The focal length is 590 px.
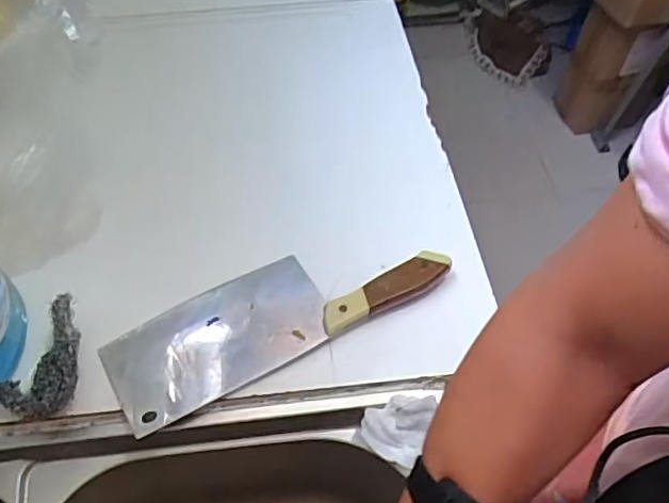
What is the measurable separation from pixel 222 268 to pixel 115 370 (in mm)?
526

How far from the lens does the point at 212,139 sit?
2.912 feet

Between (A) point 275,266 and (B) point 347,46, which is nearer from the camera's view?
(A) point 275,266

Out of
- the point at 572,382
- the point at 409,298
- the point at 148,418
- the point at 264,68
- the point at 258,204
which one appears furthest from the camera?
the point at 258,204

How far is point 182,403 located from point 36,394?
0.111 metres

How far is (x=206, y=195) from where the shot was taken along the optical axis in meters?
0.932

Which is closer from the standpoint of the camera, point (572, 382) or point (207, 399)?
point (572, 382)

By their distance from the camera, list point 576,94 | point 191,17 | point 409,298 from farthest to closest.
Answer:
point 576,94 → point 191,17 → point 409,298

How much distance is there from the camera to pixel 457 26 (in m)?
2.215

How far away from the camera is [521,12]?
2.222 metres

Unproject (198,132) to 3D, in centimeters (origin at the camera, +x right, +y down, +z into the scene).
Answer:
(-20.1, -16.8, 86.8)

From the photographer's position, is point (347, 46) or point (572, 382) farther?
point (347, 46)

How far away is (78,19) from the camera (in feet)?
1.562

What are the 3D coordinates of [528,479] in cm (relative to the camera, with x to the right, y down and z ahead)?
(10.7, 12.9, 33.4)

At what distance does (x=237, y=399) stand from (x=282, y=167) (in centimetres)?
55.3

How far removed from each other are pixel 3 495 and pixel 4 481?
11mm

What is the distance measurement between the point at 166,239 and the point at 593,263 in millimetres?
730

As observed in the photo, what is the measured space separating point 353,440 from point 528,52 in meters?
1.899

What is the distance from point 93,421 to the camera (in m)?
0.449

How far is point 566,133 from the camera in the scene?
1880mm

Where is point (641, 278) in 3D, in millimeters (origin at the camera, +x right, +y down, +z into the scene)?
(137, 14, 286)

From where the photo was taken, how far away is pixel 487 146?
189.8cm

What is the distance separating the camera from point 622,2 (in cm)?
146.9
